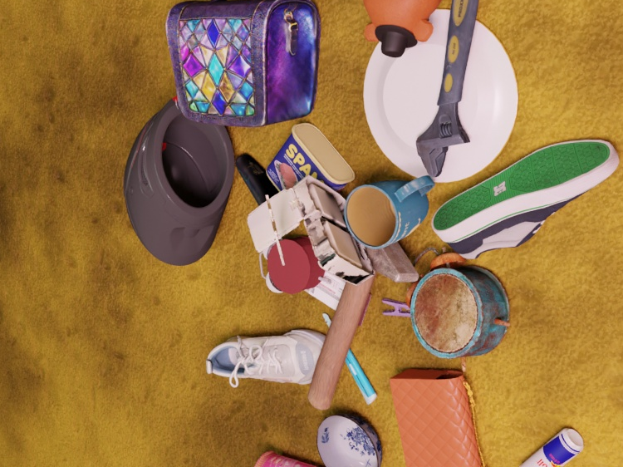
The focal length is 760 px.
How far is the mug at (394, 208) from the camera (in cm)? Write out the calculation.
Edge pixels: (344, 212), (428, 212)
Actual size across the line of sight ~ 11.1 cm
Size in the image = 428 - 344 = 84 px
Depth = focal length * actual size / size in the image = 760 * 11.1 / 84 = 100.4 cm
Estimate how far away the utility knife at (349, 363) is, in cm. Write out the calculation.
Edge pixels: (326, 313), (373, 402)
Actual size across the line of sight ~ 15.4 cm
Size in the image = sqrt((373 - 326)**2 + (402 - 313)**2) = 101 px
Depth = focal length * actual size / size in the image = 760 * 15.4 / 101 = 115.9 cm
